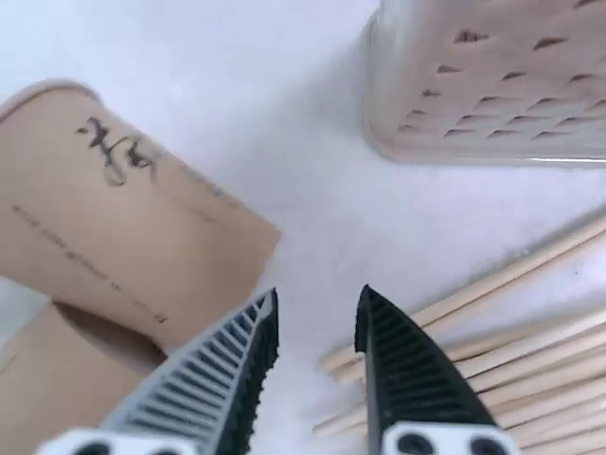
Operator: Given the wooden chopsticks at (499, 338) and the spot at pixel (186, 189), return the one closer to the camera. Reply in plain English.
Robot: The spot at pixel (186, 189), I think.
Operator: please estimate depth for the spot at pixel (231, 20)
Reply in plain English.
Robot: The spot at pixel (231, 20) sits about 0.191 m away.
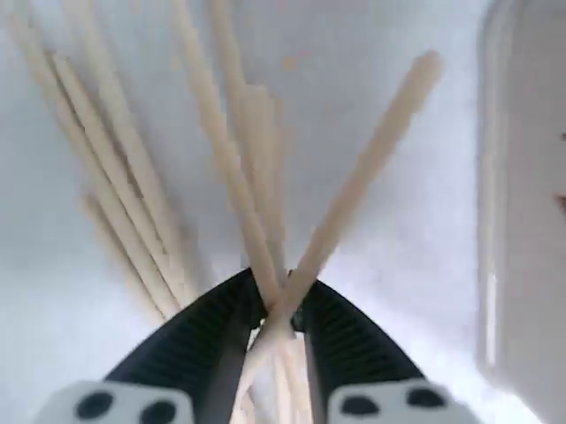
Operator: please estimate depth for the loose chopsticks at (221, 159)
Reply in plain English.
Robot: The loose chopsticks at (221, 159) sits about 0.129 m away.
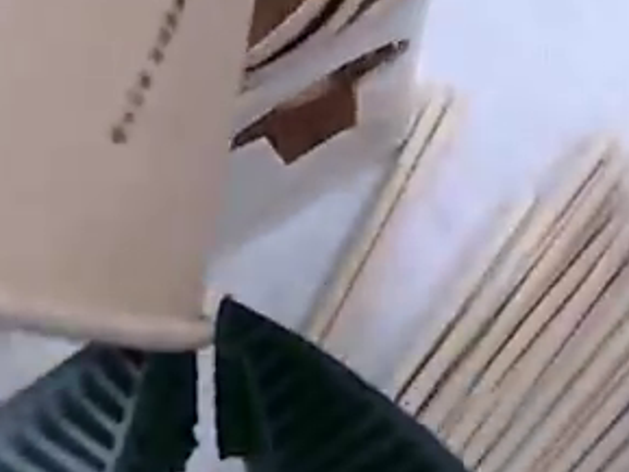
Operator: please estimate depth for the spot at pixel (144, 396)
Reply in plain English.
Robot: The spot at pixel (144, 396) sits about 0.136 m away.
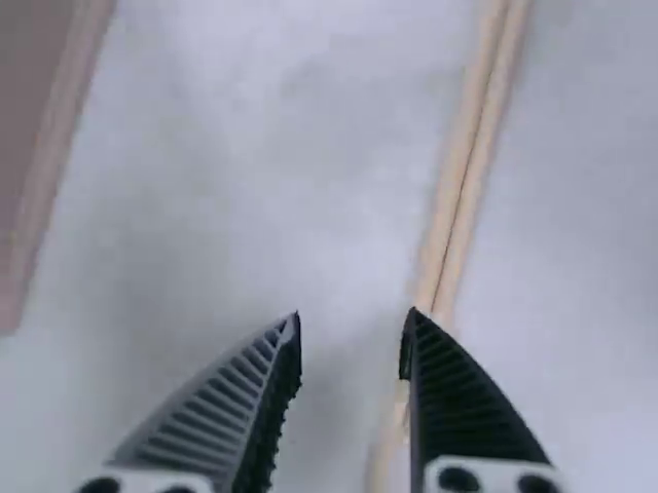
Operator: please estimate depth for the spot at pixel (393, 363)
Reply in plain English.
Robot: The spot at pixel (393, 363) sits about 0.174 m away.
